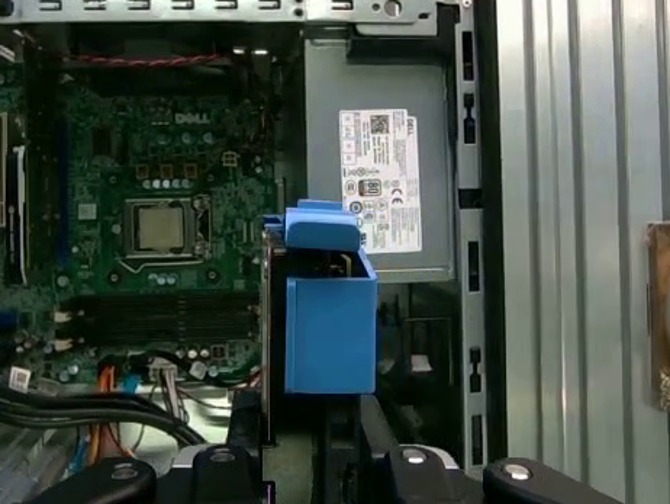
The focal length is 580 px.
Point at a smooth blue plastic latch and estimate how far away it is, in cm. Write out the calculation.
Pixel: (329, 356)
Endpoints: (287, 297), (377, 298)
Apparent size = sqrt((377 - 287)^2 + (298 - 297)^2) = 90 px
Actual size ≈ 2.0 cm
Distance = focal length * actual size / apparent size = 580 * 2.0 / 90 = 12.9 cm
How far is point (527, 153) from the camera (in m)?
0.479
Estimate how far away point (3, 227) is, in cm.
43.0
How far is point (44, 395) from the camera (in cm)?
36.8
